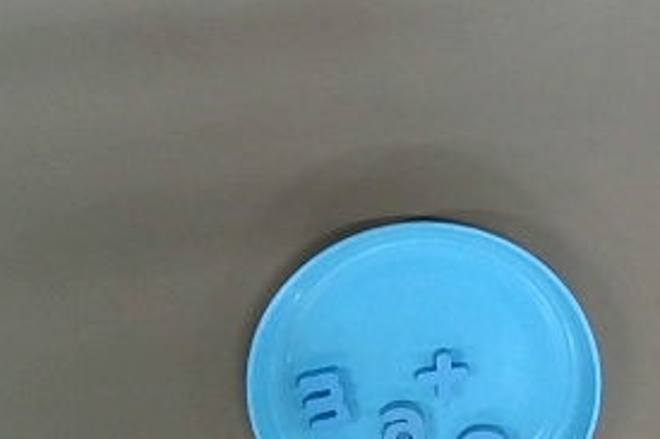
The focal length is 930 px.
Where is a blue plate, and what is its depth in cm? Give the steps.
Pixel: (423, 375)
Opposite edges: (248, 383), (601, 383)
Apparent span = 601 − 248 = 353 px
Physical span ≈ 19.6 cm
Distance = focal length × physical span ÷ apparent span = 930 × 19.6 ÷ 353 = 51.6 cm
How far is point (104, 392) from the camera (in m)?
0.537
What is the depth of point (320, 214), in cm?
51.9
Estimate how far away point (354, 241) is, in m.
0.496
